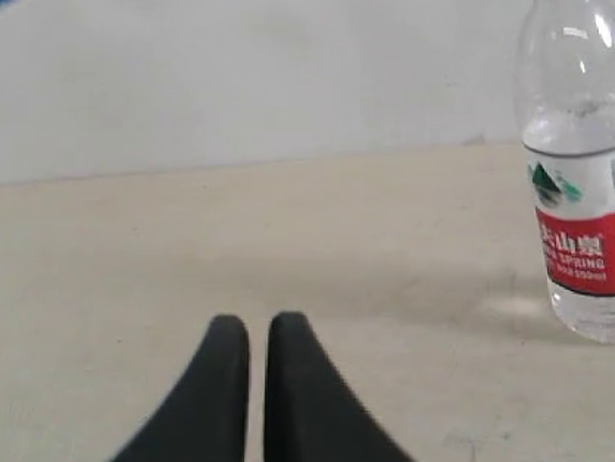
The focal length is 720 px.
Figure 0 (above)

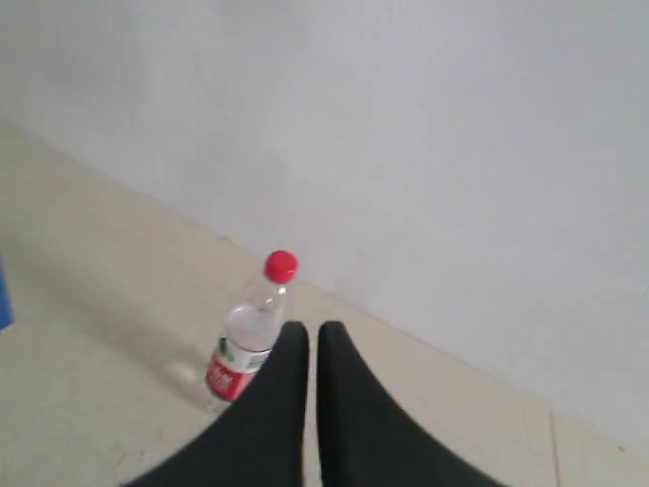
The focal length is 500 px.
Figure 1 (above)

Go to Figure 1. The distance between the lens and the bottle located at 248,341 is 0.53 m.
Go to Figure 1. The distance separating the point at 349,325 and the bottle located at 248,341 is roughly 0.29 m.
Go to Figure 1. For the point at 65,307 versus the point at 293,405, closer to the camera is the point at 293,405.
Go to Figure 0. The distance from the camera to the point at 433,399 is 0.44 m.
